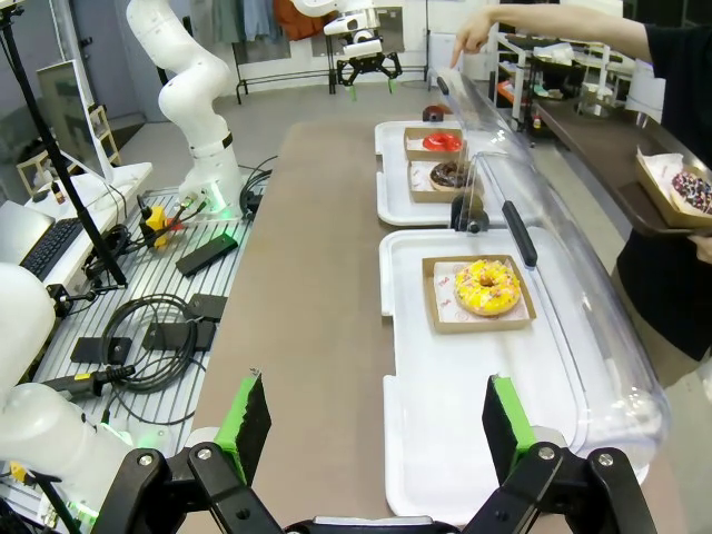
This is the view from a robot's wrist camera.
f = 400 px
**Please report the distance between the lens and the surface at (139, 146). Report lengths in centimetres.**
329.4 centimetres

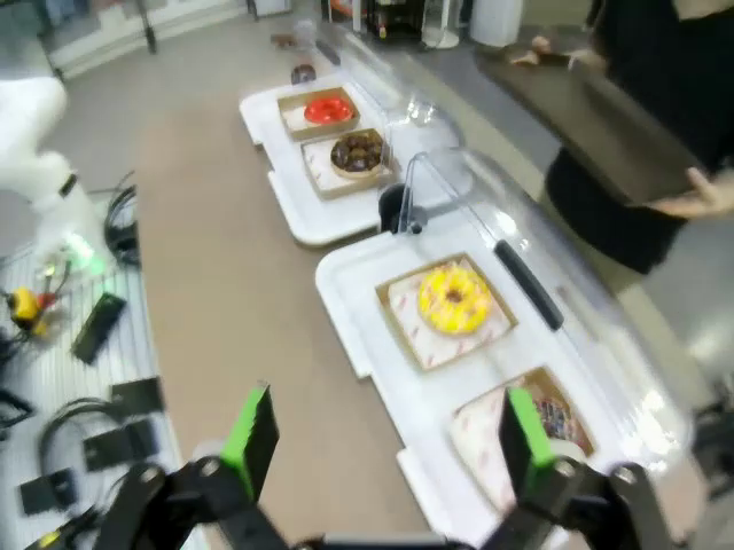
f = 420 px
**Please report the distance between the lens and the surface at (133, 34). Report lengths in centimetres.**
277.3 centimetres

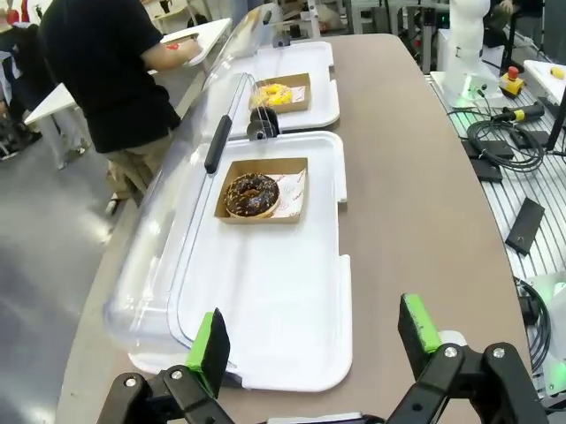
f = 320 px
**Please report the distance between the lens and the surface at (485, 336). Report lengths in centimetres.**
33.8 centimetres

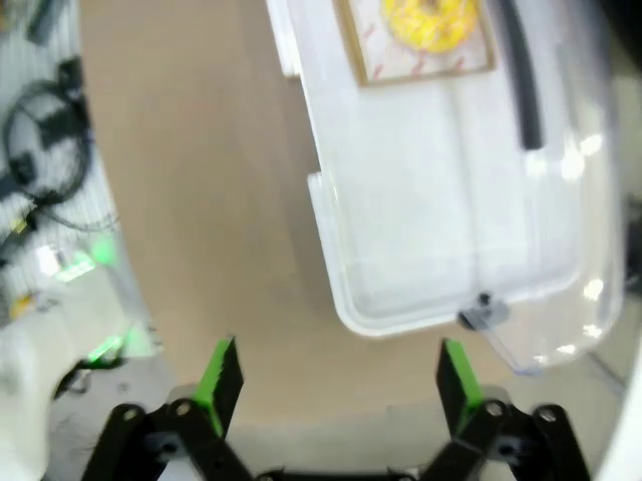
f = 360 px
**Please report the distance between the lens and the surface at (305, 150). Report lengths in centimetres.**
36.3 centimetres

